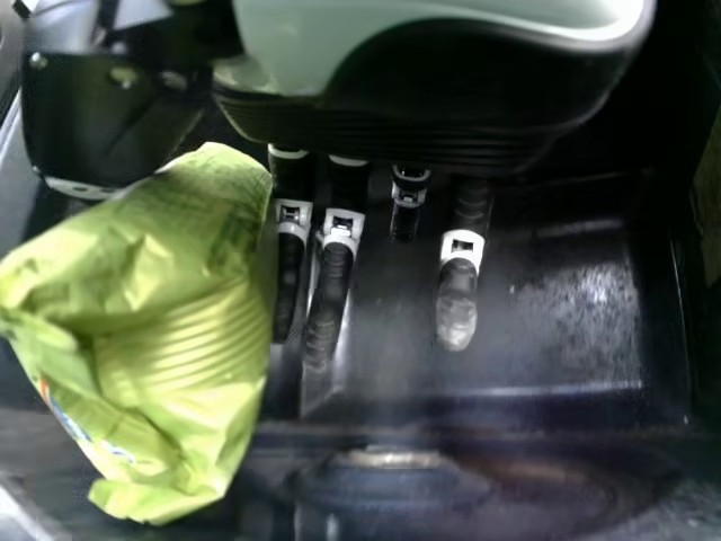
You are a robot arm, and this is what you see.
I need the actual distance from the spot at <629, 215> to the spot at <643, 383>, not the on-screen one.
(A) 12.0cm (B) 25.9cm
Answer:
A
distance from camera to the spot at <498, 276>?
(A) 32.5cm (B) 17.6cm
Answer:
A
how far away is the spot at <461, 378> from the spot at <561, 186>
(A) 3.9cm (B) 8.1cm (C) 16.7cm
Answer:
C
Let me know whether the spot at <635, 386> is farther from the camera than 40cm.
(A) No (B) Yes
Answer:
A
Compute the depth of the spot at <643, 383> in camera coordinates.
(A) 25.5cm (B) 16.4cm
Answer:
A
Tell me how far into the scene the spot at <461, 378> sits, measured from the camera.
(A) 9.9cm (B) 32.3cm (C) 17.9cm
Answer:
B
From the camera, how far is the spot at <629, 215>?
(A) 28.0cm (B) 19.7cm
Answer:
A
